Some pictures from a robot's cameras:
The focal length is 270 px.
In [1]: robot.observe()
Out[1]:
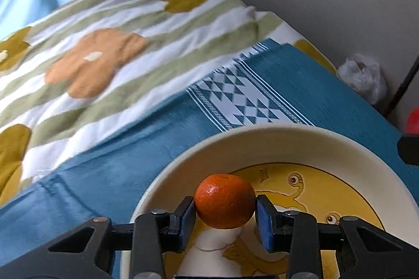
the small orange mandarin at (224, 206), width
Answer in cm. 3.2 cm.
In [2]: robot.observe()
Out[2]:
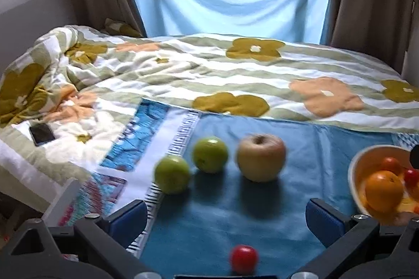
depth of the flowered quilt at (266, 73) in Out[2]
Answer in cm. 107.1 cm.
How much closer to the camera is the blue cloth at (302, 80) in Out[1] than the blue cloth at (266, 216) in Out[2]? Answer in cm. 7.9 cm.
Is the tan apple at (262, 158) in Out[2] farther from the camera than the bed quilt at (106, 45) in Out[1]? No.
